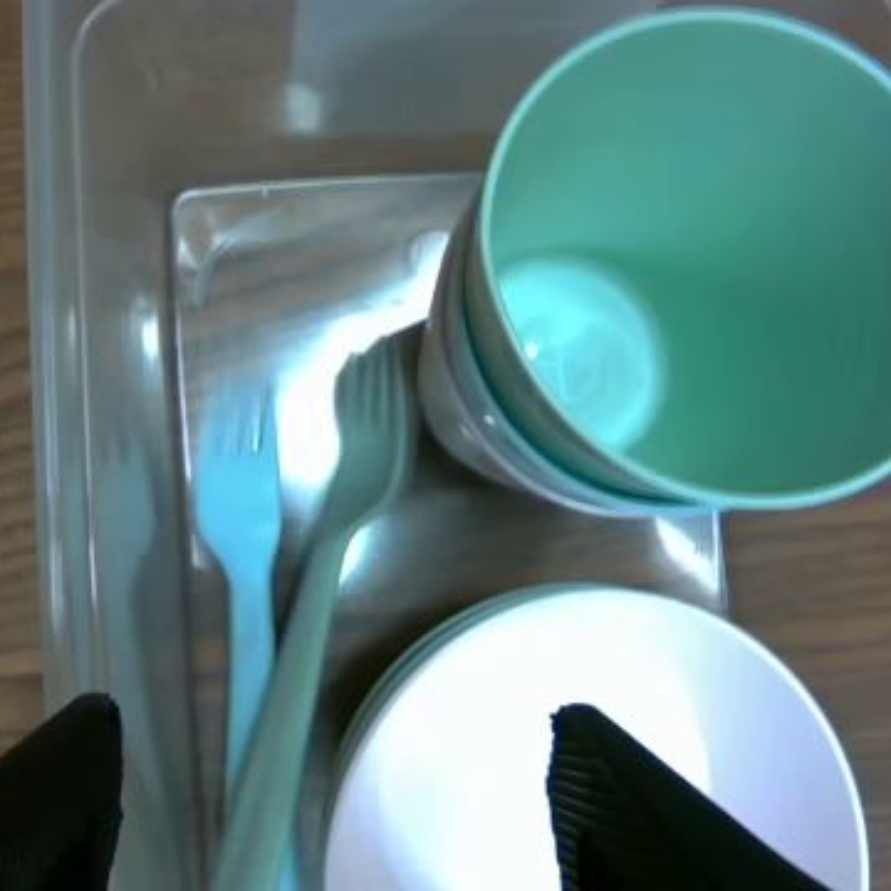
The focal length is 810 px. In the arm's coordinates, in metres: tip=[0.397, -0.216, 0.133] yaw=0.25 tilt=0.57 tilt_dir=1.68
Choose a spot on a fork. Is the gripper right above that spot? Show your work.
Fork: at (370, 392)
Where the gripper would land: (297, 614)
Offset right in the picture ≈ 0.021 m
Offset up in the picture ≈ 0.065 m
Picture right, in the arm's axes = (cos(yaw), sin(yaw)) = (cos(0.25), sin(0.25)) = (0.969, 0.247)
Picture up, in the arm's axes = (-sin(yaw), cos(yaw)) = (-0.247, 0.969)
Move = offset right × picture right + offset up × picture up = 0.021 × (0.969, 0.247) + 0.065 × (-0.247, 0.969) = (0.004, 0.068) m
New position = tip + move = (0.397, -0.216) + (0.004, 0.068) = (0.401, -0.148) m
Length of the move = √(0.004² + 0.068²) = 0.068 m
Lined up (within 0.02 m)? 0.068 ≥ 0.02, so no
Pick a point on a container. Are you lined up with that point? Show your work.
Container: at (231, 261)
Where the gripper would land: (297, 614)
Offset right in the picture ≈ -0.021 m
Offset up in the picture ≈ 0.104 m
Picture right, in the arm's axes = (cos(yaw), sin(yaw)) = (cos(0.25), sin(0.25)) = (0.969, 0.247)
Picture up, in the arm's axes = (-sin(yaw), cos(yaw)) = (-0.247, 0.969)
Move = offset right × picture right + offset up × picture up = -0.021 × (0.969, 0.247) + 0.104 × (-0.247, 0.969) = (-0.046, 0.096) m
New position = tip + move = (0.397, -0.216) + (-0.046, 0.096) = (0.351, -0.120) m
Length of the move = √((-0.046)² + 0.096²) = 0.106 m
Lined up (within 0.02 m)? 0.106 ≥ 0.02, so no
